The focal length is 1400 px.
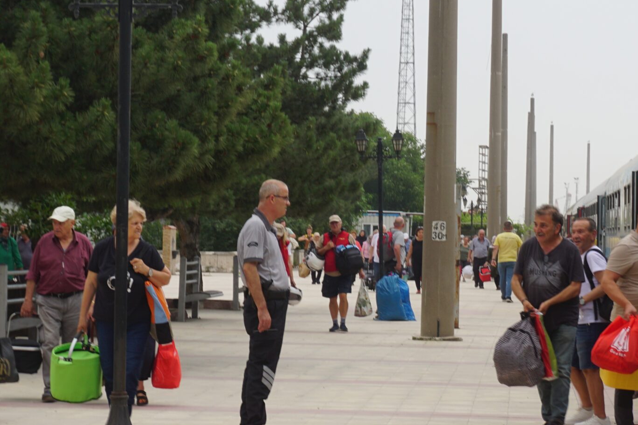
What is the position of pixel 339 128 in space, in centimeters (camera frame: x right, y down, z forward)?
(45, -188, 3113)

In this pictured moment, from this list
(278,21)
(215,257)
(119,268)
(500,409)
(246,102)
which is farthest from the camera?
(215,257)

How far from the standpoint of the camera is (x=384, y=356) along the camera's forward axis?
18.1 meters

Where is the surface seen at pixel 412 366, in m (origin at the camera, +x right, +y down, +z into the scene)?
(1.12, 1.84, 16.66)

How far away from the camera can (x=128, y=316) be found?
11193 millimetres

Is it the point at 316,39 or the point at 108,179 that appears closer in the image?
the point at 108,179

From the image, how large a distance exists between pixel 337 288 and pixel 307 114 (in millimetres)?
9221

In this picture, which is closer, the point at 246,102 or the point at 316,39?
the point at 246,102

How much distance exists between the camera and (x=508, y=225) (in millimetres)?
32199

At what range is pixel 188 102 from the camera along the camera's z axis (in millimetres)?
17686

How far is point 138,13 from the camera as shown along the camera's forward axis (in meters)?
17.3

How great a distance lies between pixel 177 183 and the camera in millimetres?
18933

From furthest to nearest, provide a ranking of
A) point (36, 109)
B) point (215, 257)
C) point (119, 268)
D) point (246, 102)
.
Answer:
1. point (215, 257)
2. point (246, 102)
3. point (36, 109)
4. point (119, 268)

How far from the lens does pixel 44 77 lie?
15.4 meters

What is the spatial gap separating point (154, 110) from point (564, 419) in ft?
25.7

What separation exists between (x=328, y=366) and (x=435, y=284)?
4.33 m

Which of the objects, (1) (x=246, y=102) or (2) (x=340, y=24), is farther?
(2) (x=340, y=24)

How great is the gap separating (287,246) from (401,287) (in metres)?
7.15

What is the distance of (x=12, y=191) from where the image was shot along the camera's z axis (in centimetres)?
1712

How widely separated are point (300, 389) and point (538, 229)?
4.23 meters

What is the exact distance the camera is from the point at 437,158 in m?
20.5

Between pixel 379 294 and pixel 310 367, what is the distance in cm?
967

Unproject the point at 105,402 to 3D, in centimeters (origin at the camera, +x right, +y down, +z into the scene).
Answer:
(-197, 176, 1307)
